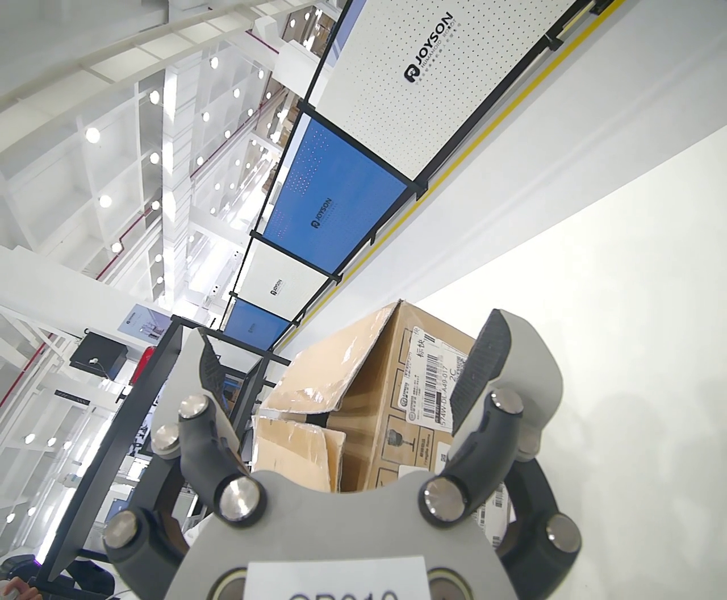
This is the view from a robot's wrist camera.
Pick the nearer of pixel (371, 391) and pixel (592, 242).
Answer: pixel (371, 391)
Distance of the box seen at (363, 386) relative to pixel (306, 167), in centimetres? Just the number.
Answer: 236.8
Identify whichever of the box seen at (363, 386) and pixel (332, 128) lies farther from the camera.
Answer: pixel (332, 128)
